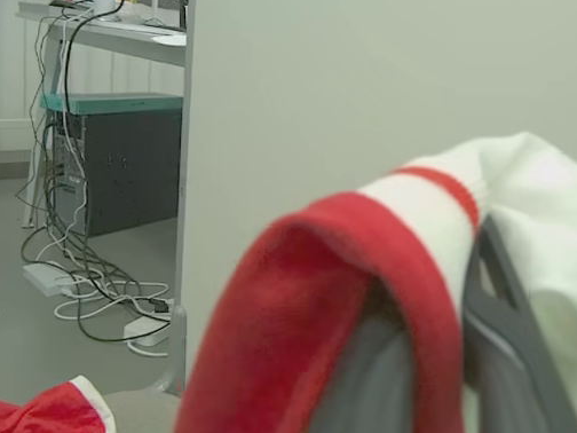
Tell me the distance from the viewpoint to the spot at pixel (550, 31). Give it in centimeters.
58.8 cm.
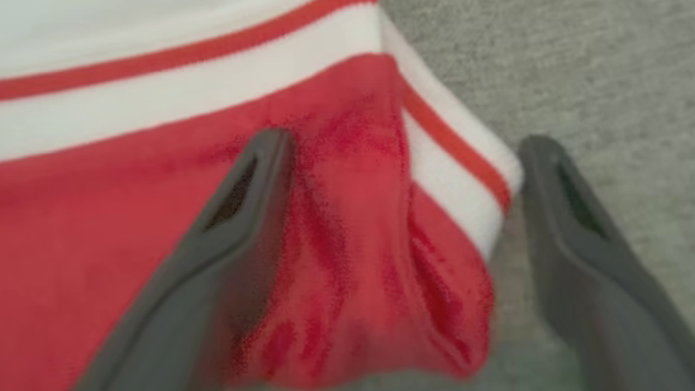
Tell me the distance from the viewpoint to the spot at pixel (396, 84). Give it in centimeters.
9.7 cm.
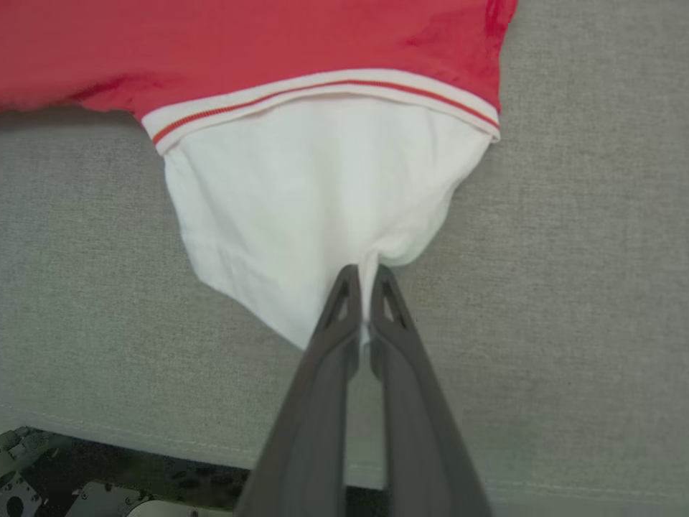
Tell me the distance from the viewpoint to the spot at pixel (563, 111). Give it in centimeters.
15.9 cm.
